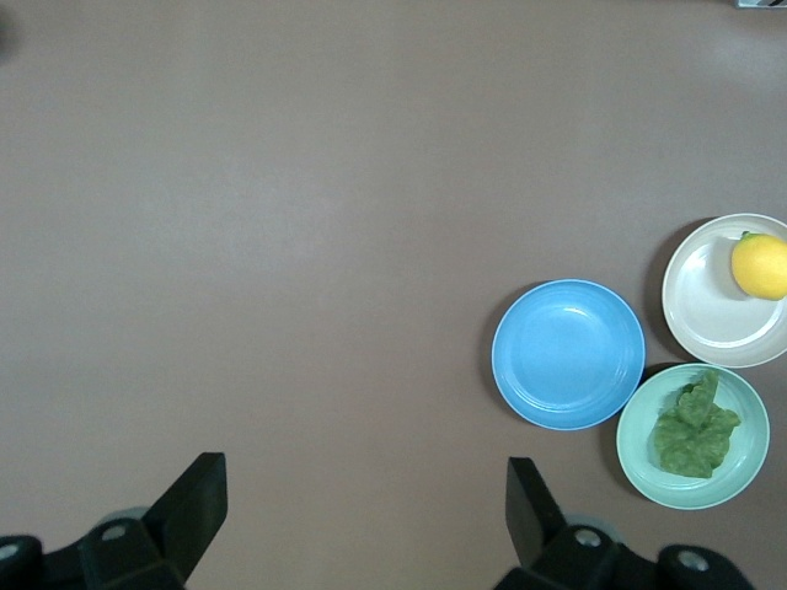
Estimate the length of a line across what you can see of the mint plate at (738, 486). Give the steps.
True span: about 19.6 cm
Opposite edges: (692, 364), (692, 509)
Apparent span = 509 - 364 = 145 px
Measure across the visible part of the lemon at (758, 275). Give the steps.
True span: about 7.8 cm
Opposite edges: (758, 234), (758, 298)
Apparent span = 298 - 234 = 64 px
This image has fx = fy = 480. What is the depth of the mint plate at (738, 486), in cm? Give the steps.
Distance = focal length * true span / apparent span = 480 * 19.6 / 145 = 64.9 cm
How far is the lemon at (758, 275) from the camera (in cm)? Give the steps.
Distance = focal length * true span / apparent span = 480 * 7.8 / 64 = 58.5 cm
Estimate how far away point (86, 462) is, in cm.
66.7
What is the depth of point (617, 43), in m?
0.604
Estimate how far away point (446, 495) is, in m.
0.658
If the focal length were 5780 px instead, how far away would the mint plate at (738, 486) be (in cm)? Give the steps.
Distance = focal length * true span / apparent span = 5780 * 19.6 / 145 = 781.3 cm
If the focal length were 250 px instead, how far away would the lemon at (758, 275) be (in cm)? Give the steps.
Distance = focal length * true span / apparent span = 250 * 7.8 / 64 = 30.5 cm
